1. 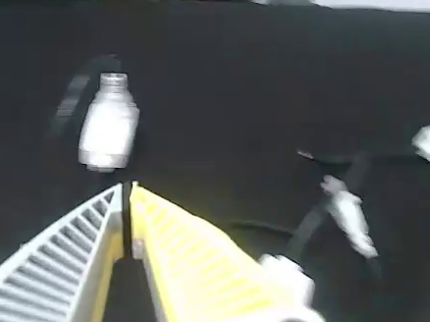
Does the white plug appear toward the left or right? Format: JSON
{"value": "left"}

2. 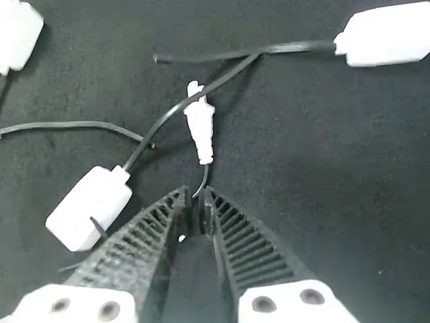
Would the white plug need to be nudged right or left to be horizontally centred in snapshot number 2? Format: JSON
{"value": "right"}

